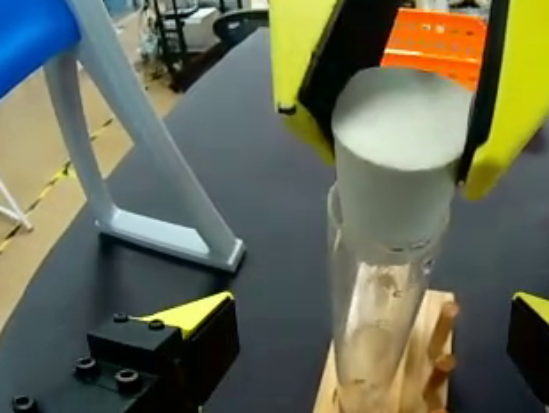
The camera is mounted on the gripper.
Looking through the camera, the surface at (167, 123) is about 49 centimetres away.
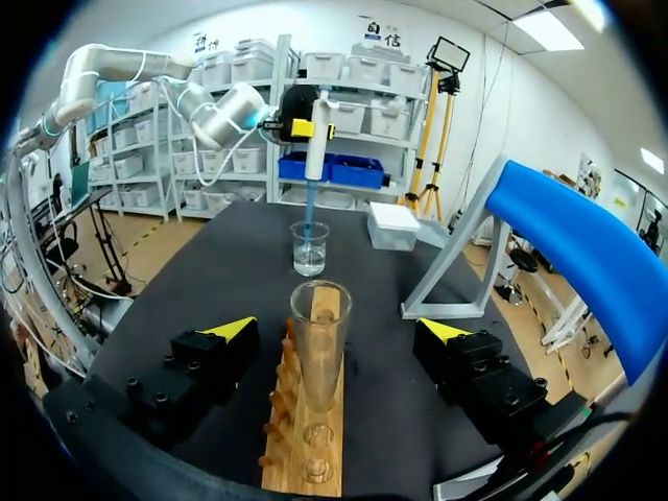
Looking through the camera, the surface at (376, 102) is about 137 centimetres away.
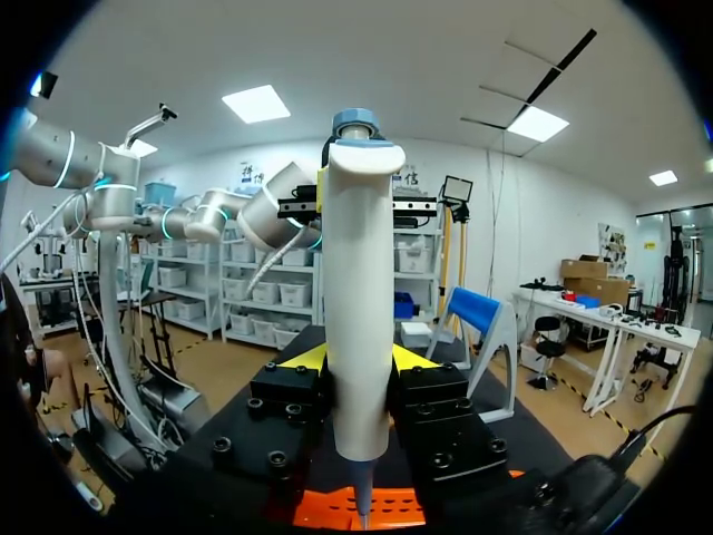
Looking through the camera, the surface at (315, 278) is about 224 centimetres away.
